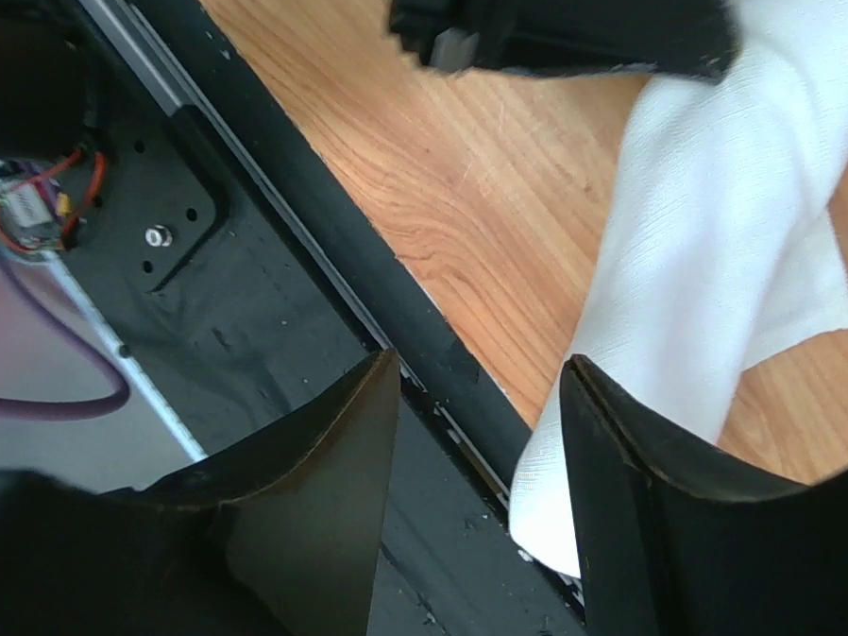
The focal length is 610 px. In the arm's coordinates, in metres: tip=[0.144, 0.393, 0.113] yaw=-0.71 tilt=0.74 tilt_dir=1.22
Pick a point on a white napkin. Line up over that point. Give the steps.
White napkin: pixel (720, 283)
Going straight down, the gripper lands at: (558, 292)
Gap right in the picture ≈ 0.058 m
Gap up in the picture ≈ 0.012 m
Picture right, in the arm's axes = (cos(yaw), sin(yaw)) = (cos(-0.71), sin(-0.71)) = (0.758, -0.652)
Picture up, in the arm's axes = (-sin(yaw), cos(yaw)) = (0.652, 0.758)
Move = gap right × picture right + gap up × picture up = 0.058 × (0.758, -0.652) + 0.012 × (0.652, 0.758) = (0.052, -0.029) m
Goal = tip + move = (0.144, 0.393) + (0.052, -0.029) = (0.196, 0.364) m
Distance to move = √(0.052² + (-0.029)²) = 0.060 m
Already lined up (within 0.02 m)? 0.060 ≥ 0.02, so no
